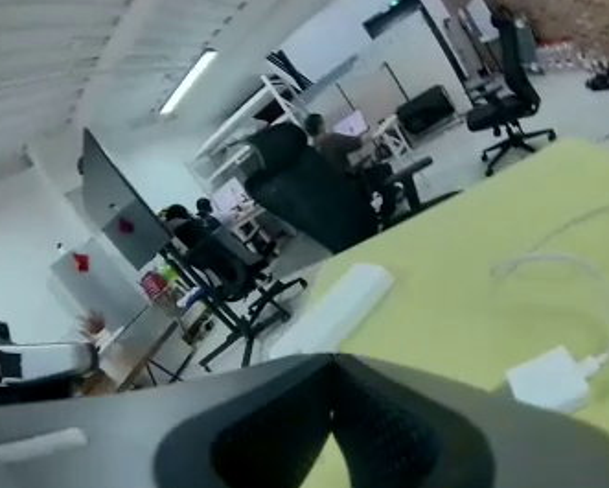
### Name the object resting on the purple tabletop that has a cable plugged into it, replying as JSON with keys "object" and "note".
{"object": "white block-shaped adapter", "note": "the tabletop is yellow-green, not purple"}

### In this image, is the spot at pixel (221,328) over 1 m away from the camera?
yes

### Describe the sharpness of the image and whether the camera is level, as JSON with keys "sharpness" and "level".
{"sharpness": "soft and somewhat blurry", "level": false}

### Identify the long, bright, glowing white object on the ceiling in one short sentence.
It is a ceiling light.

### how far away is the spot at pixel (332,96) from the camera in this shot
4.39 m

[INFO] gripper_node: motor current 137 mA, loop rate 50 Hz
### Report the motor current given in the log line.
137 mA

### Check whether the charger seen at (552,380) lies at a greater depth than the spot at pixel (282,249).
no

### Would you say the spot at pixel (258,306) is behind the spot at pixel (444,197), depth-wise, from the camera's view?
yes

